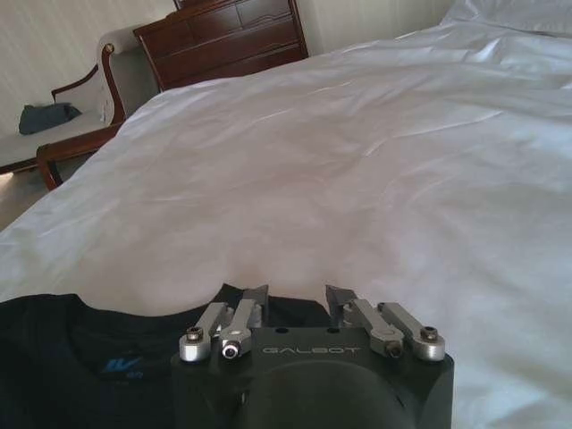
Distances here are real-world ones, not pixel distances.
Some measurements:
[INFO] the spot at (291, 159) to the spot at (466, 148) dist: 232 millimetres.
[INFO] the spot at (466, 148) vs the spot at (542, 80) closest: The spot at (466, 148).
[INFO] camera depth of the spot at (291, 159): 522 millimetres.
[INFO] the spot at (532, 201)–the spot at (394, 26) distance: 2955 millimetres.
